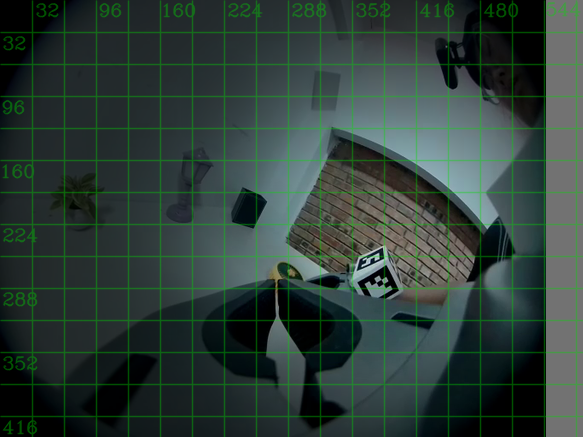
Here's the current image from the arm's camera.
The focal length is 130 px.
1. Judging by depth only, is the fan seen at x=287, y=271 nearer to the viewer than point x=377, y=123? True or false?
true
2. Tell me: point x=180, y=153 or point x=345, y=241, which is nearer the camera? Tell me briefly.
Point x=180, y=153 is in front.
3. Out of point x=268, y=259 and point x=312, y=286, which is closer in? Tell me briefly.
That would be point x=312, y=286.
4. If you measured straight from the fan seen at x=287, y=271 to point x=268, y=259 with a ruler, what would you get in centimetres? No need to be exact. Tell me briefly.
Looks like 11 cm.
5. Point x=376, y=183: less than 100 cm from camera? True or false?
true
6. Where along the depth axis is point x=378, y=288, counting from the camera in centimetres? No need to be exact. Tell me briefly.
Estimated at 15 cm.
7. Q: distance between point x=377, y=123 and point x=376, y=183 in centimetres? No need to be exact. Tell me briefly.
~35 cm
